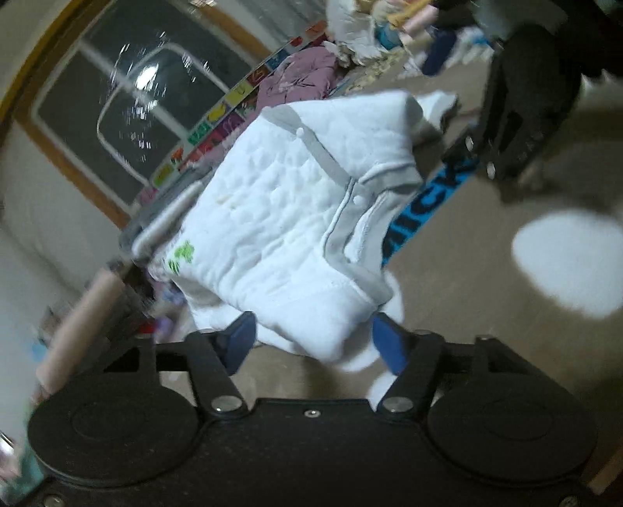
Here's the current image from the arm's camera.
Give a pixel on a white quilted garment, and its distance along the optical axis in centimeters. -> (x=296, y=211), 23cm
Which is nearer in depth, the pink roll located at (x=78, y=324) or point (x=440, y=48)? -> point (x=440, y=48)
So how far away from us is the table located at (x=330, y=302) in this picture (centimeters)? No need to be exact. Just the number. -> Not found.
